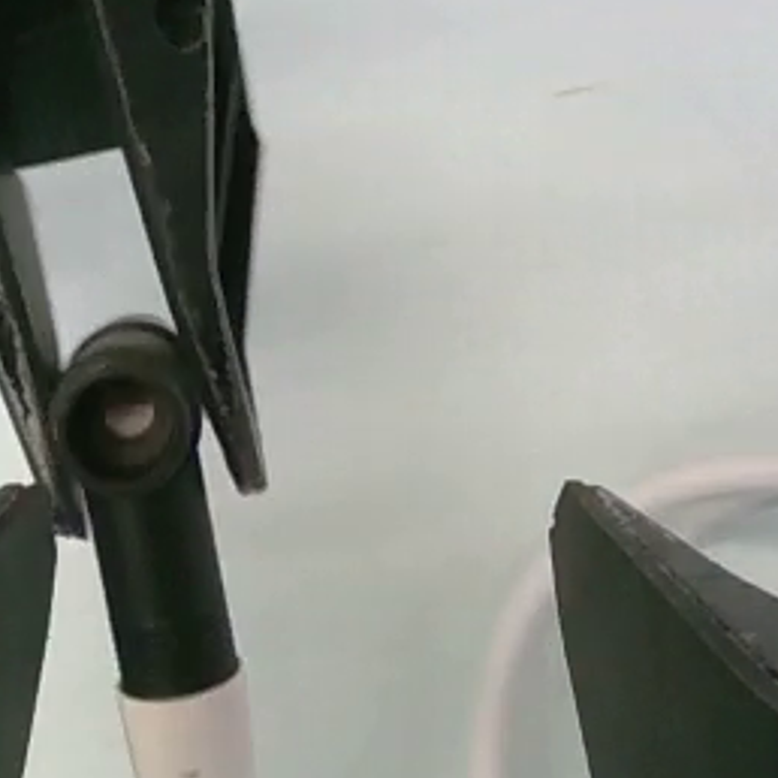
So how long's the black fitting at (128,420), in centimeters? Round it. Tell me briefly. From one end to the other, the black fitting at (128,420) is roughly 6 centimetres.
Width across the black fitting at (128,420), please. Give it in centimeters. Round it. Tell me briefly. Measured across, the black fitting at (128,420) comes to 2 centimetres.
